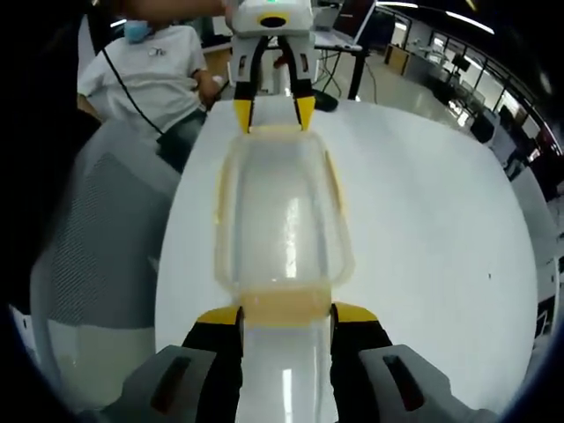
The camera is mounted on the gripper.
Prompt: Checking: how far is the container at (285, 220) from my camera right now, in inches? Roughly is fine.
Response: Roughly 8 inches.

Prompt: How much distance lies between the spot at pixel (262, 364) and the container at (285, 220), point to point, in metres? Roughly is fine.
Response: Roughly 0.17 metres.

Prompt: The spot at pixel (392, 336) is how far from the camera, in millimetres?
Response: It's 167 millimetres away.

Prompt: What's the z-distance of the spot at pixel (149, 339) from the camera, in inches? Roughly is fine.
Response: Close to 7 inches.

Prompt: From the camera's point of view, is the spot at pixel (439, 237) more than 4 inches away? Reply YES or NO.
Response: YES.

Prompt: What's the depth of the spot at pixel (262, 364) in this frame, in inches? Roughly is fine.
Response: Approximately 6 inches.

